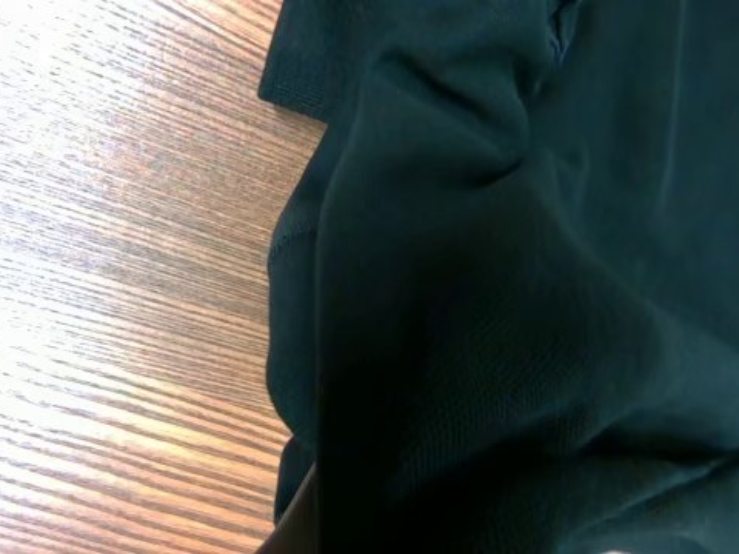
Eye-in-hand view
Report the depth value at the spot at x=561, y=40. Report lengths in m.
0.180 m
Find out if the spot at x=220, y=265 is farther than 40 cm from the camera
No
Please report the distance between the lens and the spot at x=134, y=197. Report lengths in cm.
16.5 cm
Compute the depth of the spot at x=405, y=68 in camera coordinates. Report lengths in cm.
16.9 cm
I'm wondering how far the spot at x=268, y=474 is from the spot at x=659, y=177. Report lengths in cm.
19.9 cm
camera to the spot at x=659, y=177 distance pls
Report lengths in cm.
20.0 cm
